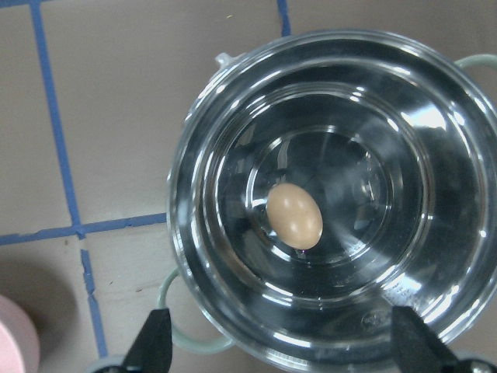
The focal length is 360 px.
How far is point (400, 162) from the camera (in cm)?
31.8
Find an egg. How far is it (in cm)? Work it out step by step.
Pixel: (293, 214)
Opposite edges: (275, 186), (314, 245)
Apparent size = √((314 − 275)² + (245 − 186)²) = 71 px
Actual size ≈ 6.3 cm
Depth = focal length × actual size / apparent size = 360 × 6.3 / 71 = 31.9 cm
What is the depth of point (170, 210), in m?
0.242
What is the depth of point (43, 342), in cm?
38.5
